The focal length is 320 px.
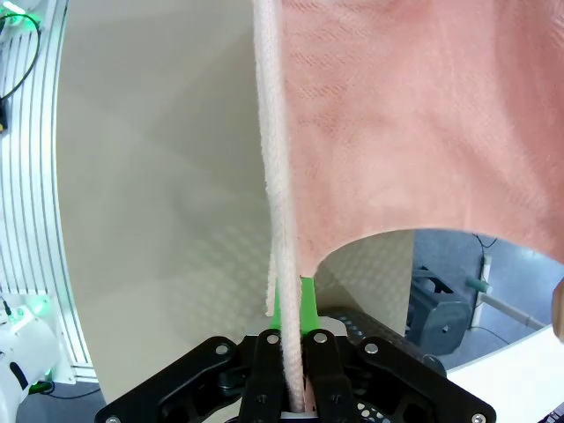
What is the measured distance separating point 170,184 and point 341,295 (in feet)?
1.090

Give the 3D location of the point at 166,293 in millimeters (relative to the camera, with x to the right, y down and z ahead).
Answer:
(-185, 120, 472)

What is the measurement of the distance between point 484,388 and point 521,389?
0.244 metres

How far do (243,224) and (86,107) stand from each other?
0.309 meters

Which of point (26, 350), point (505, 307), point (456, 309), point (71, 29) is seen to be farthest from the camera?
point (505, 307)

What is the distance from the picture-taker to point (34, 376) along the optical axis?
0.459m

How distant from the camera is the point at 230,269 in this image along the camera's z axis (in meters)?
0.486

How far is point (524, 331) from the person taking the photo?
6.025 ft

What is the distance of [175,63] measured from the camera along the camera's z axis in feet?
1.381

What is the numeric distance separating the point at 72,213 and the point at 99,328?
0.198 metres

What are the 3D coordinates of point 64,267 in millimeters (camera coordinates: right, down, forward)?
(-463, 105, 562)

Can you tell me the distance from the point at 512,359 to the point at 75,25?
4.182 feet

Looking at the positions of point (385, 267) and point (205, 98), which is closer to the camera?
point (205, 98)

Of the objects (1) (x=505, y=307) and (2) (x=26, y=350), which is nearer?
(2) (x=26, y=350)

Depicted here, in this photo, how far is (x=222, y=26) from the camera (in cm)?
42.4

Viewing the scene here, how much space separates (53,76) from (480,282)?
2116 mm

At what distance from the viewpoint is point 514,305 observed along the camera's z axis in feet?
5.925

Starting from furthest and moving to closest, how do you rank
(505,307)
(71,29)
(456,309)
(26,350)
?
(505,307) > (456,309) > (26,350) > (71,29)

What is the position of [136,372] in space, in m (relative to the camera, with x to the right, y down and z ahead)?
(-0.262, 0.276, 0.482)

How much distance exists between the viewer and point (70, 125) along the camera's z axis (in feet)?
1.321

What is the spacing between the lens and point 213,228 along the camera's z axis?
47.2 centimetres

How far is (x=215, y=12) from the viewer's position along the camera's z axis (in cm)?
41.8

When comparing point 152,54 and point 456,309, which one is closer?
point 152,54
